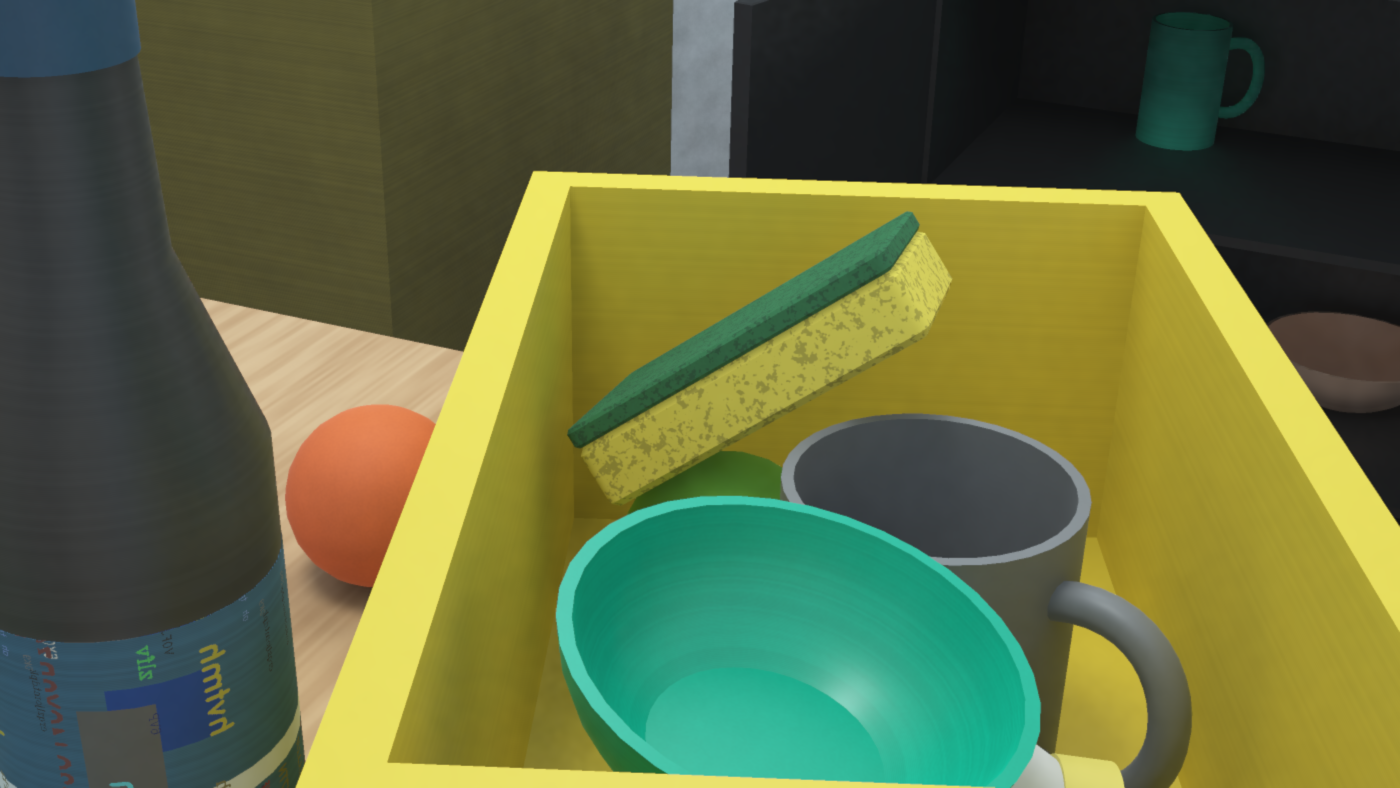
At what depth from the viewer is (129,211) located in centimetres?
28.6

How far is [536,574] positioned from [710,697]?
12.4cm

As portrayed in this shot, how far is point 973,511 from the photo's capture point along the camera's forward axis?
448 mm

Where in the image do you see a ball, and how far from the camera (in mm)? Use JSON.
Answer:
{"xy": [355, 487], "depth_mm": 493}

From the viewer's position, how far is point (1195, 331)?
44.6 cm

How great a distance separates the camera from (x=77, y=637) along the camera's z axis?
29.9 centimetres

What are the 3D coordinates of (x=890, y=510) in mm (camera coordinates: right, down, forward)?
(51, 31, 452)

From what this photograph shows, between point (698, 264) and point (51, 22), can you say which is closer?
point (51, 22)

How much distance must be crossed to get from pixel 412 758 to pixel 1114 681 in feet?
0.862

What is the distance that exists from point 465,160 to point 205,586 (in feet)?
3.886

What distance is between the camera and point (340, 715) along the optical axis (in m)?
0.274

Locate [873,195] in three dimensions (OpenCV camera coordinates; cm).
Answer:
(5.3, -6.0, 50.9)

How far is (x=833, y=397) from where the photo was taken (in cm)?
53.9

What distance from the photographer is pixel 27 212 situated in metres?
0.279

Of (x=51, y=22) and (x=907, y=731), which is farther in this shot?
(x=907, y=731)

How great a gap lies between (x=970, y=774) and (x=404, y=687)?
11.2 centimetres

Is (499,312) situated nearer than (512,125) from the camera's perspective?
Yes

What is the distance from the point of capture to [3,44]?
267mm
